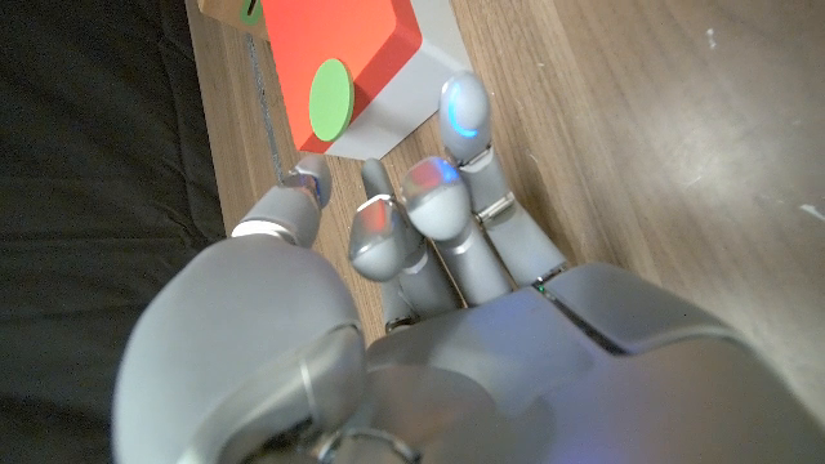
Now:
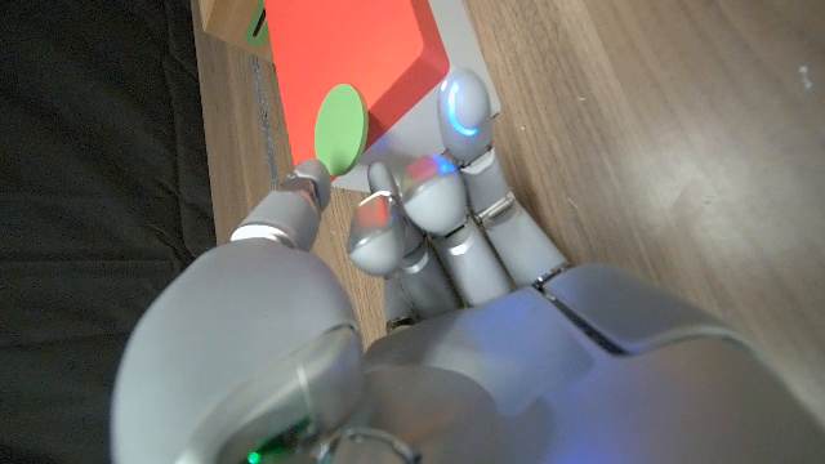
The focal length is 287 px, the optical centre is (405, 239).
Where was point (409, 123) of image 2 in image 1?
[390, 92]
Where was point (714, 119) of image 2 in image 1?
[644, 77]
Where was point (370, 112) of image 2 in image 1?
[356, 83]
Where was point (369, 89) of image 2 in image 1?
[353, 62]
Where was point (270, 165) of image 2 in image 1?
[269, 141]
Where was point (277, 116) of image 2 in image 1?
[274, 94]
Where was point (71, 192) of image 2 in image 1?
[85, 175]
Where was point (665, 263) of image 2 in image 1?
[605, 204]
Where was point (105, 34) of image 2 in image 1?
[100, 17]
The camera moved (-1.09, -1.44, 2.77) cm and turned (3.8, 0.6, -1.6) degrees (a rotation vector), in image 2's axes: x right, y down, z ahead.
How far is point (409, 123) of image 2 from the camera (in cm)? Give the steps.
Same point in image 1: (390, 92)
Lens distortion: small, but non-square pixels can throw off triangulation
Depth ≈ 16.7 cm
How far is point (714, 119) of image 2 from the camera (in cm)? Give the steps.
Same point in image 1: (644, 77)
Lens distortion: small, but non-square pixels can throw off triangulation
Depth ≈ 12.1 cm
